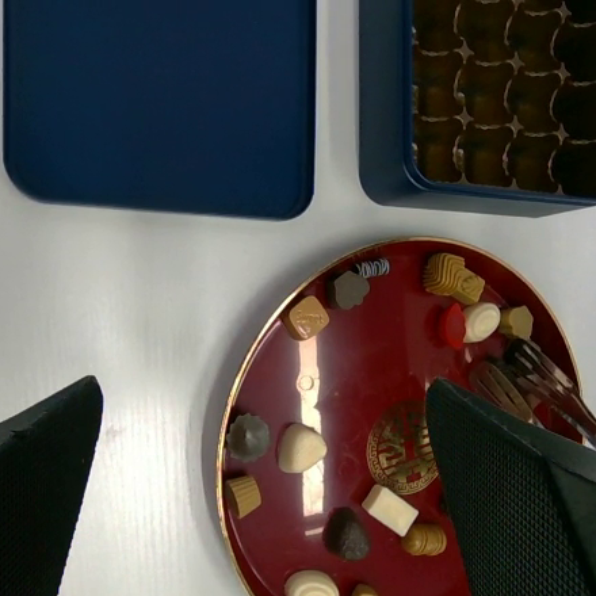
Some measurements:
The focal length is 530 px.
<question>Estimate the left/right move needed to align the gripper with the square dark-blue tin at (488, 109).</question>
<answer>right 15.0 cm</answer>
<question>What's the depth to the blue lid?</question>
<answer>around 32.6 cm</answer>
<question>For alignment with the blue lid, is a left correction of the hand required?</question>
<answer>yes</answer>
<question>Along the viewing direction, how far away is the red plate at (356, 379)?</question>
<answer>around 37.4 cm</answer>
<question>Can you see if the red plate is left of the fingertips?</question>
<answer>no</answer>
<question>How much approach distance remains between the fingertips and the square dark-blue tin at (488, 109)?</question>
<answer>around 25.9 cm</answer>
